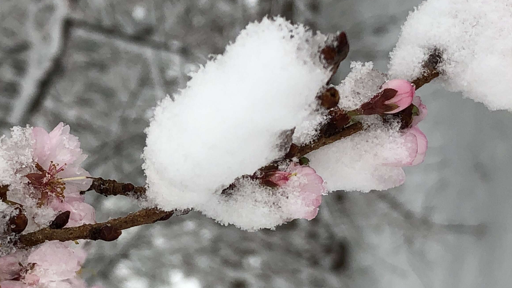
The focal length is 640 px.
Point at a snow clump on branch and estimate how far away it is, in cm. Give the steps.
Position in the image: (272, 131)
Edges: (143, 155), (419, 104)
Size in pixels = sqrt((419 - 143)^2 + (155 - 104)^2) = 281 px
True size ≈ 6.3 cm
Distance from the camera = focal length * true size / size in pixels = 640 * 6.3 / 281 = 14.3 cm
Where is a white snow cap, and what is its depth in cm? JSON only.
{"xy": [502, 37], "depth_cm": 15.1}
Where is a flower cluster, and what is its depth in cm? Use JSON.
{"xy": [40, 271], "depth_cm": 16.1}
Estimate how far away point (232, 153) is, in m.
0.139
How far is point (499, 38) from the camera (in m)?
0.151
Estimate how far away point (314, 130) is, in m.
0.149
